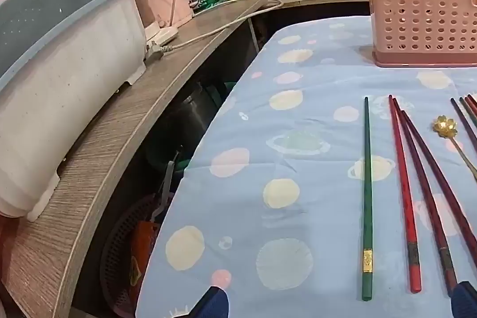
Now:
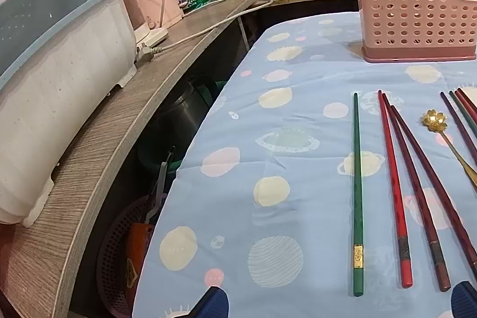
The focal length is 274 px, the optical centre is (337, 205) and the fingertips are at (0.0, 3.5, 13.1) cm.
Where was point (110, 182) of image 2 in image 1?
[117, 179]
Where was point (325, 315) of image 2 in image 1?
out of view
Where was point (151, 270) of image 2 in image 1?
[157, 269]
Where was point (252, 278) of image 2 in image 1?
[261, 280]
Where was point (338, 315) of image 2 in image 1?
out of view
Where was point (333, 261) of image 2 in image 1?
[342, 265]
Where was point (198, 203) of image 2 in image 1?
[206, 203]
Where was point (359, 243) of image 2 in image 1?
[368, 248]
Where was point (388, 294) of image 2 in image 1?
[397, 299]
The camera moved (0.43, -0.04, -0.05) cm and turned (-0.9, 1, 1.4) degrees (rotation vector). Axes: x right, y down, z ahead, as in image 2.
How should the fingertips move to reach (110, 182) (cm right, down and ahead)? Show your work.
In image 1: (117, 179)
Lens distortion: too large to triangulate
Depth by eye ~ 21.8 cm
Right of the camera ~ -24.4 cm
Down from the camera ~ -2.5 cm
Offset = (right, down, depth) - fingertips = (-24.4, -2.5, 21.8) - (0.0, 3.5, 13.1) = (-24.4, -6.0, 8.7) cm
Between the fingers? no
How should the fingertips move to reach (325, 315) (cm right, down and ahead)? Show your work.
In image 1: out of view, so can't triangulate
Depth by eye ~ 18.8 cm
Right of the camera ~ -0.9 cm
Down from the camera ~ 8.0 cm
Offset = (right, down, depth) - fingertips = (-0.9, 8.0, 18.8) - (0.0, 3.5, 13.1) = (-0.9, 4.5, 5.7) cm
Between the fingers? no
